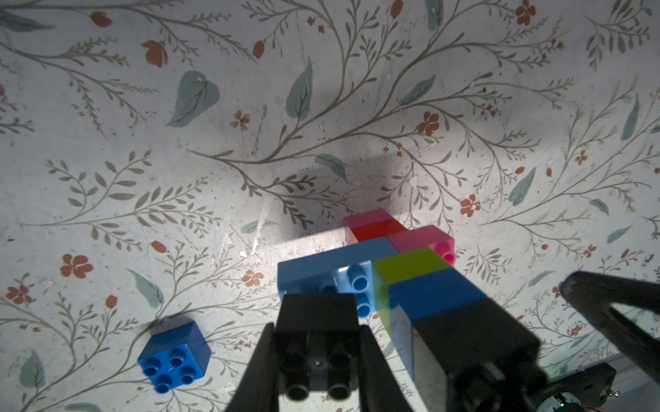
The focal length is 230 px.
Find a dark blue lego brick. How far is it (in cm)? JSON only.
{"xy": [173, 359], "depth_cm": 15.3}
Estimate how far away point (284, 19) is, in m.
0.128
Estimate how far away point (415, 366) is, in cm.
8.3
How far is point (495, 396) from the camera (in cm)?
6.2
